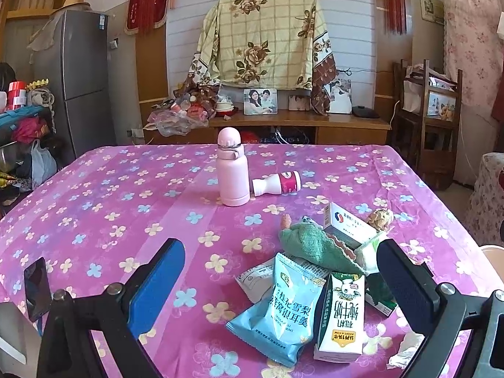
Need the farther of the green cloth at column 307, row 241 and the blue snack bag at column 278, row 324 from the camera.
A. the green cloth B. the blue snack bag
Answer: A
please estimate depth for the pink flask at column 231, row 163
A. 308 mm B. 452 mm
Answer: B
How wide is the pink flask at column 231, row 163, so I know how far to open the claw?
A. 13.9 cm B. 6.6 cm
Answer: B
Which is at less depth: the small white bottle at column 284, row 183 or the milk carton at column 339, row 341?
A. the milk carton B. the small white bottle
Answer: A
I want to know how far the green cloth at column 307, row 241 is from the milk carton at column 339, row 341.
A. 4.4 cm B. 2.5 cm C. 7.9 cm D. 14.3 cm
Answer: D
